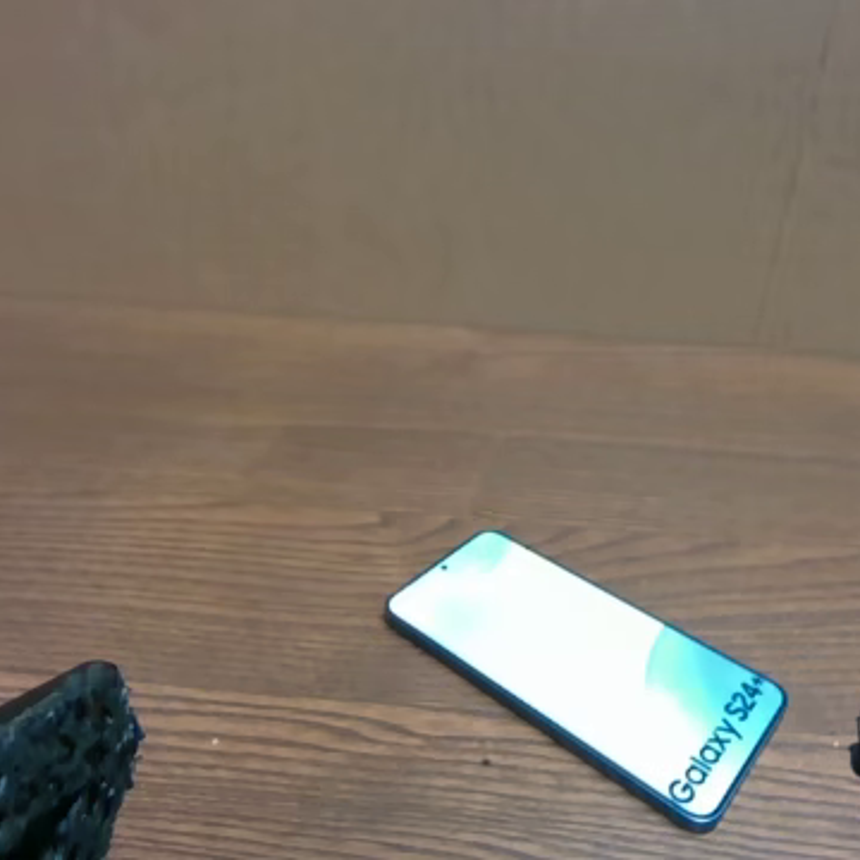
Is the phone at column 586, row 672 beyond where the jaws end up after a 3 inches advance along their pointing direction?
[A] No [B] Yes
Answer: [B] Yes
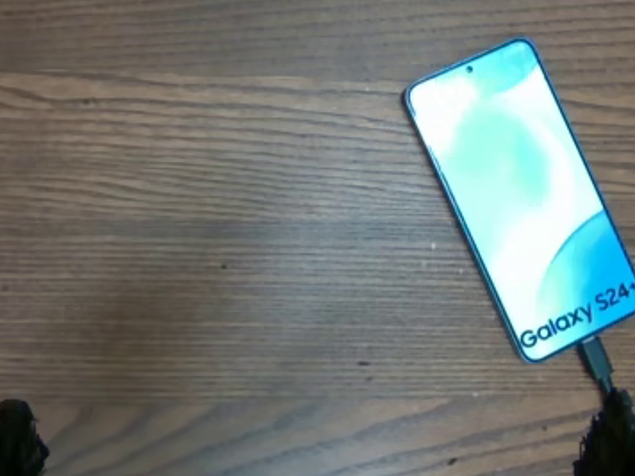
Is the phone at column 525, row 202 beyond where the jaws end up after a 4 inches advance along their pointing direction?
[A] No [B] Yes
Answer: [B] Yes
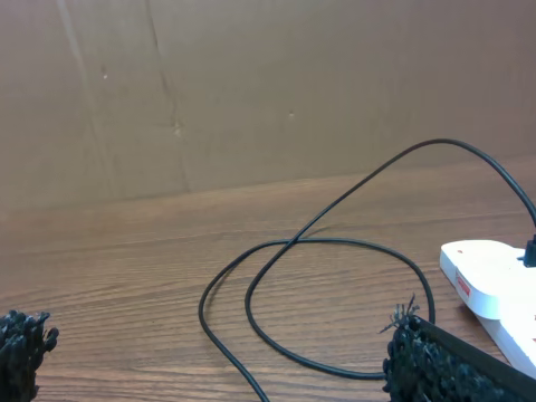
Is the charger at column 313, row 289 beyond where the jaws end up after a 20 inches advance along their pointing direction?
[A] Yes [B] No
Answer: [B] No
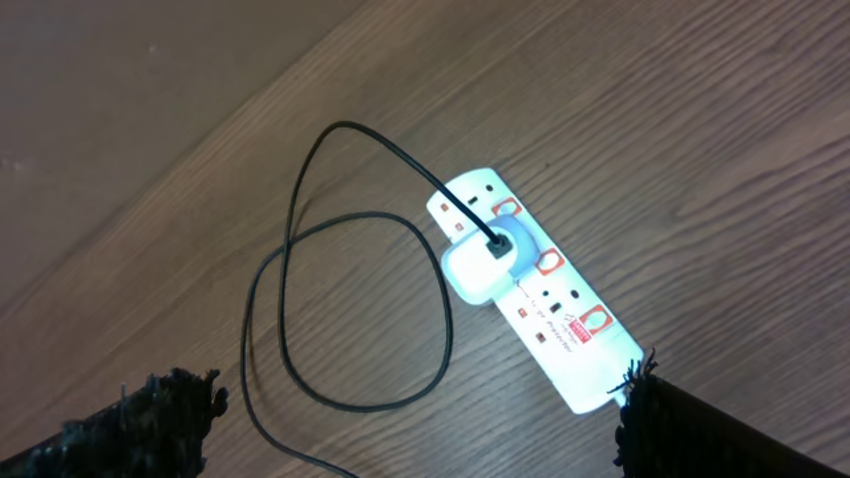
Is the white adapter at column 473, row 271 beyond where the jaws end up after a 3 inches advance along their pointing direction?
[A] No [B] Yes
Answer: [B] Yes
